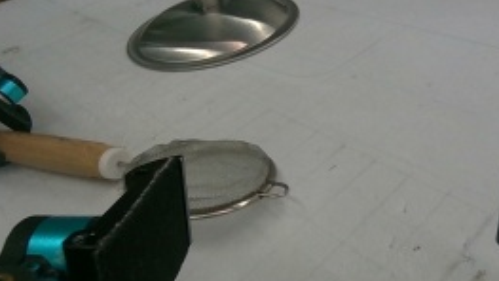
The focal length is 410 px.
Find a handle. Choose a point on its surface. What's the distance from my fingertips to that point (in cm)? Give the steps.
Where the fingertips would meet: at (333, 186), depth ≈ 11.2 cm
Handle: at (42, 152), depth ≈ 22.4 cm
Ahead = object depth - fingertip depth = 22.4 - 11.2 = 11.2 cm
Right of the fingertips ≈ -15.0 cm
Down from the fingertips ≈ -1.2 cm
Distance = √(ahead² + right² + down²) = √(11.2² + (-15.0)² + (-1.2)²) = 18.8 cm
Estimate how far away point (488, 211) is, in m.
0.17
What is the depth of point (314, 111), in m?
0.24
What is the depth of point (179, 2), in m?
0.42
